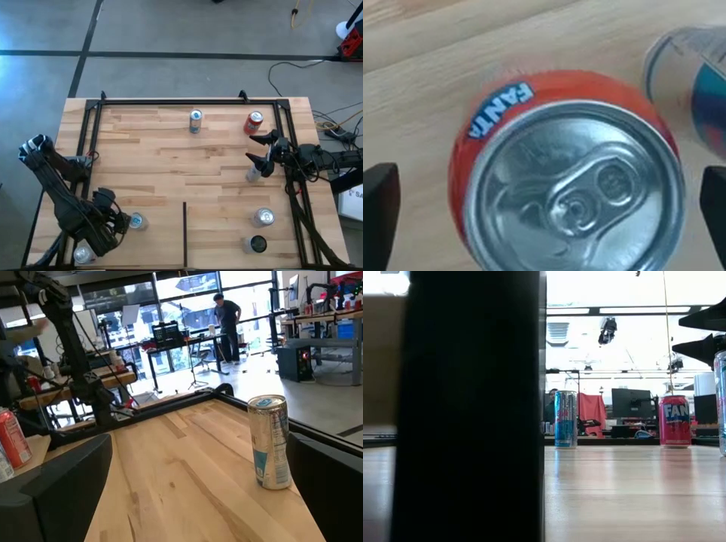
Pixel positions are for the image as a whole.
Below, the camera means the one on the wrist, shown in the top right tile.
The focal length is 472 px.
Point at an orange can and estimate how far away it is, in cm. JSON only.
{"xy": [566, 199], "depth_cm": 11.3}
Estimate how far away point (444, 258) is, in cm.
24.3
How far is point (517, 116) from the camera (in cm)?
11.2
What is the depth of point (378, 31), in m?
0.269
